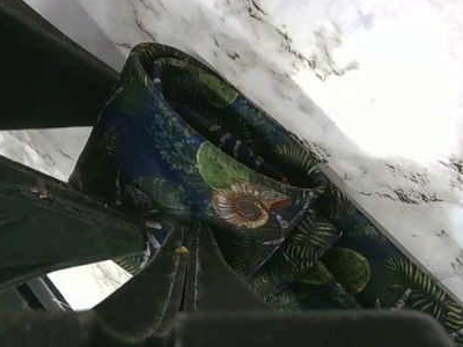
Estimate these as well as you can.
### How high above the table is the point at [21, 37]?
42 mm

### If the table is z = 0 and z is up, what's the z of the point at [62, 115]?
25 mm

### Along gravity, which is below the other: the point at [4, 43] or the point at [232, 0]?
The point at [232, 0]

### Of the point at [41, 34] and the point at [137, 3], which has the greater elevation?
The point at [41, 34]

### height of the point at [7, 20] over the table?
46 mm

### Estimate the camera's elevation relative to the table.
143 mm

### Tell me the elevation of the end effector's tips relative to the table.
32 mm

